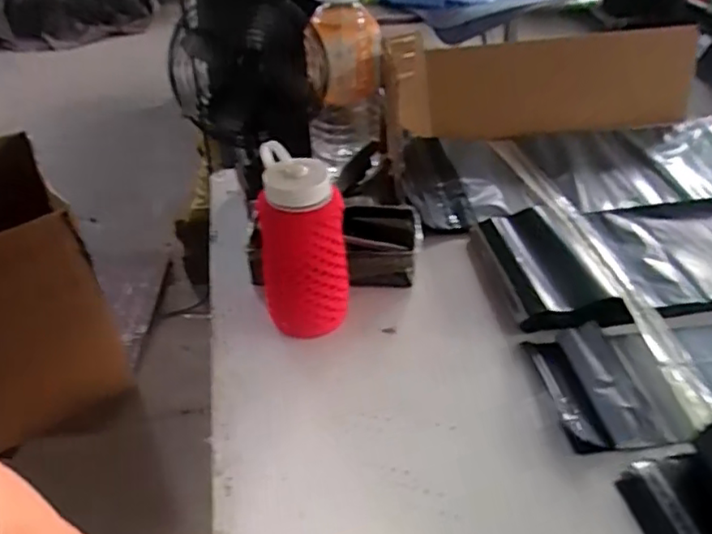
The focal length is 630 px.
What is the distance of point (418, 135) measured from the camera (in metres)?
1.036

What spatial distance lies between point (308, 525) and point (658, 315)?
1.584ft

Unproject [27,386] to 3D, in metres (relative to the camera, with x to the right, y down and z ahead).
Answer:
(-0.904, 0.329, 1.727)

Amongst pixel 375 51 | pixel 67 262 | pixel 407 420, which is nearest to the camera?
pixel 407 420

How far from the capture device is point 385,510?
58.6 centimetres

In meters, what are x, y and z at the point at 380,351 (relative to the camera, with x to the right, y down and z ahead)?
(0.029, 0.101, 0.745)

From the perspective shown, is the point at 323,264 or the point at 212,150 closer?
the point at 323,264

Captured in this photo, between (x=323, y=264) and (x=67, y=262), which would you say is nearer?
(x=323, y=264)

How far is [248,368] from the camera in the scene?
71.5 cm

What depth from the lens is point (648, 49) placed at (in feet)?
3.384

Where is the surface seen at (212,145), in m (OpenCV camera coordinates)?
(-0.487, -0.410, 2.125)

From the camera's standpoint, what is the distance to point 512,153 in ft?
3.354

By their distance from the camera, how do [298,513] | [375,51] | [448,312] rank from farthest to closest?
[375,51], [448,312], [298,513]

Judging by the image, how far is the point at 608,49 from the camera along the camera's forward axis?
1.015 meters

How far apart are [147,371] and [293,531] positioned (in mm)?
1399

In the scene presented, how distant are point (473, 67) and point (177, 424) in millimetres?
1273

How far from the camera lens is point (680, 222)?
89.7 cm

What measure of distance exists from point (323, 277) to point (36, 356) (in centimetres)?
131.4

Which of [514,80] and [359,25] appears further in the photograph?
[514,80]

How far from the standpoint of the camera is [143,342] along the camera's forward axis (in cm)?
204.7

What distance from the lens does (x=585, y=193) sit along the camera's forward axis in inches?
39.87

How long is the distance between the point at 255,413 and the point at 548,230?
1.504ft

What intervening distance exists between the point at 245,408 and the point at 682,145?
864 millimetres
